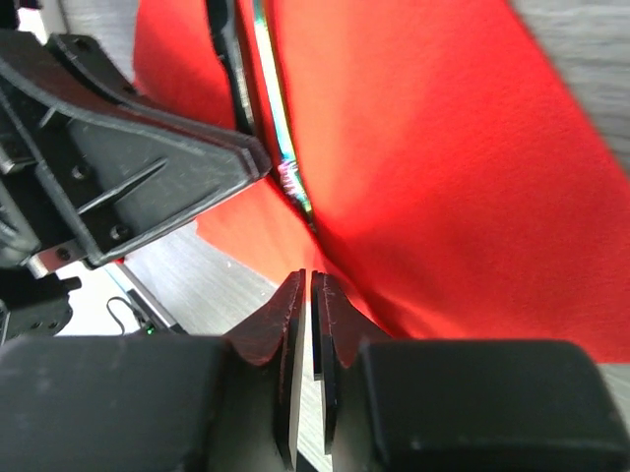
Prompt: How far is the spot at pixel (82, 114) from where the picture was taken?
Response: Approximately 14.4cm.

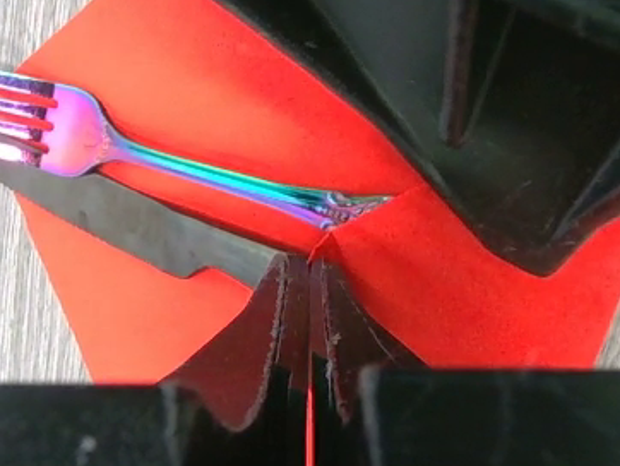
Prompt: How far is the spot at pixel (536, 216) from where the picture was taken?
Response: Approximately 9.9cm.

